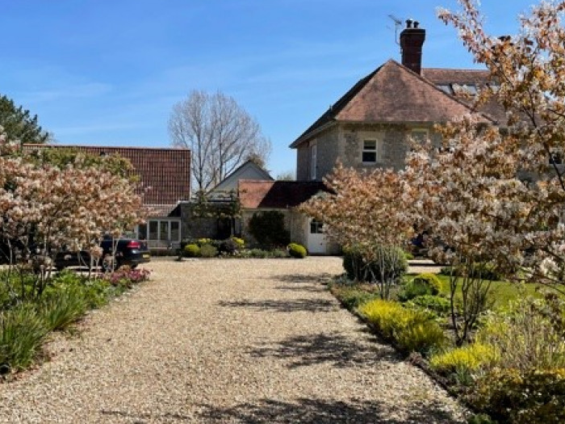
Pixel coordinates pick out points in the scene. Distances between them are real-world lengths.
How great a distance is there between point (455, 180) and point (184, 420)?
4.19 m

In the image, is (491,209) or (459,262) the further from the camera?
(459,262)

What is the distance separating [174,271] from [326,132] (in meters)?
13.5

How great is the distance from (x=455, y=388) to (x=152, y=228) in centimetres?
2656

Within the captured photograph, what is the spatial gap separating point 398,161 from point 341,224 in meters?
14.7

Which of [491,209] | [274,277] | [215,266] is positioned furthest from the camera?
[215,266]

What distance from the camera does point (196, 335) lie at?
9168 mm

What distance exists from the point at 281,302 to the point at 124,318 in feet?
12.9

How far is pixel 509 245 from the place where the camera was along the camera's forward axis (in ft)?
16.6

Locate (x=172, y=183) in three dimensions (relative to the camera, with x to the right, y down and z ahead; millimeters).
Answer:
(-6533, -1668, 34036)

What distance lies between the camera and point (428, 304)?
11.8 meters

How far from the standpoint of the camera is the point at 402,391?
21.1 ft

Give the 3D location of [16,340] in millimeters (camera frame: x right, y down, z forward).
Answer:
(-3202, 1544, 6697)

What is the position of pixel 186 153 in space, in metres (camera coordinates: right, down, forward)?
(-5.87, -3.60, 35.38)

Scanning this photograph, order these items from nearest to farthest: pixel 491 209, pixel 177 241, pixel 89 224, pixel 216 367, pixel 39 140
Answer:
pixel 491 209
pixel 216 367
pixel 89 224
pixel 177 241
pixel 39 140

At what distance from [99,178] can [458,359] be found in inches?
326

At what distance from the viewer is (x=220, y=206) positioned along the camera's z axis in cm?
3045

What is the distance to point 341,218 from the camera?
47.7 ft

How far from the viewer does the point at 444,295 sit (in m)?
13.0

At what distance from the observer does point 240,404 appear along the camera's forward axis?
5.80 m

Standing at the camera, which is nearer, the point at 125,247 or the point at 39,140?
the point at 125,247

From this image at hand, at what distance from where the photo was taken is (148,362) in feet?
24.3

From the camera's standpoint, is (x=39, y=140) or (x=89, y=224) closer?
(x=89, y=224)
